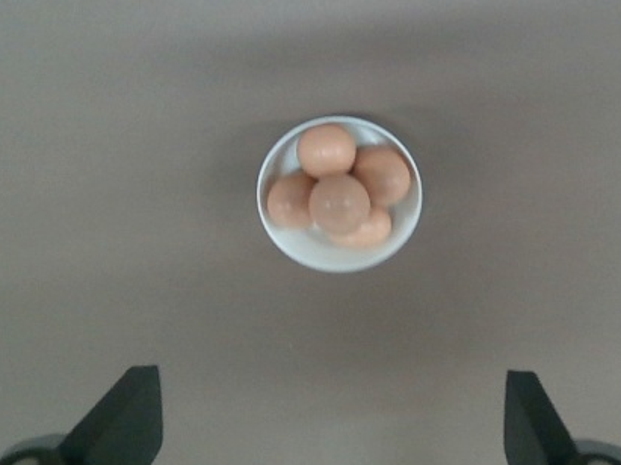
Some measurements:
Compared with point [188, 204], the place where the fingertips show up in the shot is lower.
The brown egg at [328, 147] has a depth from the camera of 0.401 m.
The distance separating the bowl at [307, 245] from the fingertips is 0.281 m.
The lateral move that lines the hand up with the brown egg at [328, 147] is 0.020 m left.
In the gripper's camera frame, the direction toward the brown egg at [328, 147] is up.
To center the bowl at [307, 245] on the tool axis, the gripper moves 0.039 m left and 0.028 m down.
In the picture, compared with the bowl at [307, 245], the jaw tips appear lower.
